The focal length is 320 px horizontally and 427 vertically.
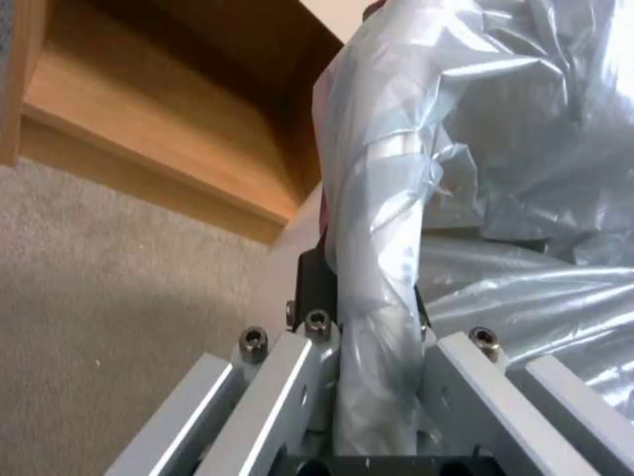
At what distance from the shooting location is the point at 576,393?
7.5cm

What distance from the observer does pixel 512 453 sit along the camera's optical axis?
0.209 ft

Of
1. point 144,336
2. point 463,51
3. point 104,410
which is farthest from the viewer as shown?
point 144,336

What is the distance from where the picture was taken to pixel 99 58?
403 mm

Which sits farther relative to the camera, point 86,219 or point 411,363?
point 86,219

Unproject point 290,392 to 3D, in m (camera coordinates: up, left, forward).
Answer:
(-0.028, 0.006, 0.078)

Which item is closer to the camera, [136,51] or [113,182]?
[113,182]

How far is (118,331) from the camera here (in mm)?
340

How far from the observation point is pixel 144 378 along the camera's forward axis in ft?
1.10

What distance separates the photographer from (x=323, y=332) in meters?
0.10

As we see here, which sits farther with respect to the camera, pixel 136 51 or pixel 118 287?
pixel 136 51

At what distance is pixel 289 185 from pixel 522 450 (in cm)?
51.5

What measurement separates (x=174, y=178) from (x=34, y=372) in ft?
0.68

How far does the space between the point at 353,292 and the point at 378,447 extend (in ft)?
0.11

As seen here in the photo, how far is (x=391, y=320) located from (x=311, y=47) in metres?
0.64

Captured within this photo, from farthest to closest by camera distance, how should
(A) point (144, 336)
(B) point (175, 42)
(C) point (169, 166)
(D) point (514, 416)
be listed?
(B) point (175, 42)
(C) point (169, 166)
(A) point (144, 336)
(D) point (514, 416)

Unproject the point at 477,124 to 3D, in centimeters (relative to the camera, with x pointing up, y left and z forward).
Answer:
(3.9, -7.4, 14.9)

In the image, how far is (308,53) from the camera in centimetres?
66.0

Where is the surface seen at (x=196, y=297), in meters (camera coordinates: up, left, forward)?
(-0.059, 0.158, 0.420)

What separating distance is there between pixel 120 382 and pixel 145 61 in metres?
0.33

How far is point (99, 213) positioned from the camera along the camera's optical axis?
385 mm

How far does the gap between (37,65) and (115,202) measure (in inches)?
5.12

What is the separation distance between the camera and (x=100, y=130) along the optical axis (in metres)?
0.36
